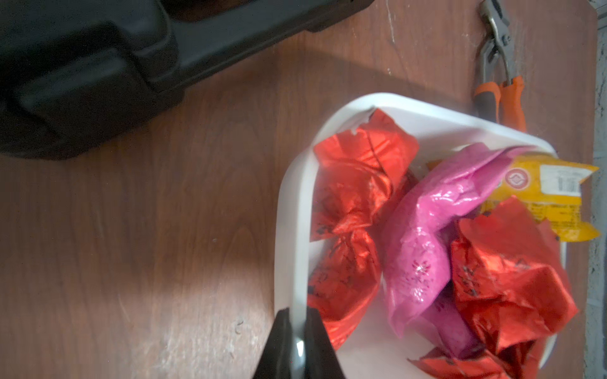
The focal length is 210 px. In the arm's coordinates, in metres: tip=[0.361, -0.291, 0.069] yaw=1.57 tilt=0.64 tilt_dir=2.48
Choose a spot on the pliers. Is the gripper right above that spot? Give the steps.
Pliers: at (494, 96)
Spot straight below the gripper: (267, 275)
Error right in the picture ≈ 0.237 m
Error up in the picture ≈ 0.148 m
Picture right, in the arm's axes = (cos(yaw), sin(yaw)) = (cos(1.57), sin(1.57)) = (0.001, 1.000)
Picture up, in the arm's axes = (-sin(yaw), cos(yaw)) = (-1.000, 0.001)
Move = error right × picture right + error up × picture up = 0.237 × (0.001, 1.000) + 0.148 × (-1.000, 0.001) = (-0.148, 0.237) m
New position = tip + move = (0.361, -0.291) + (-0.148, 0.237) = (0.213, -0.054) m
Length of the move = √((-0.148)² + 0.237²) = 0.279 m
Lined up (within 0.02 m)? 0.279 ≥ 0.02, so no
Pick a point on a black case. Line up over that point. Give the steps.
Black case: at (100, 62)
Spot straight below the gripper: (267, 275)
Error right in the picture ≈ -0.068 m
Error up in the picture ≈ 0.087 m
Picture right, in the arm's axes = (cos(yaw), sin(yaw)) = (cos(1.57), sin(1.57)) = (0.001, 1.000)
Picture up, in the arm's axes = (-sin(yaw), cos(yaw)) = (-1.000, 0.001)
Move = error right × picture right + error up × picture up = -0.068 × (0.001, 1.000) + 0.087 × (-1.000, 0.001) = (-0.087, -0.068) m
New position = tip + move = (0.361, -0.291) + (-0.087, -0.068) = (0.274, -0.359) m
Length of the move = √((-0.087)² + (-0.068)²) = 0.110 m
Already lined up (within 0.02 m)? 0.110 ≥ 0.02, so no
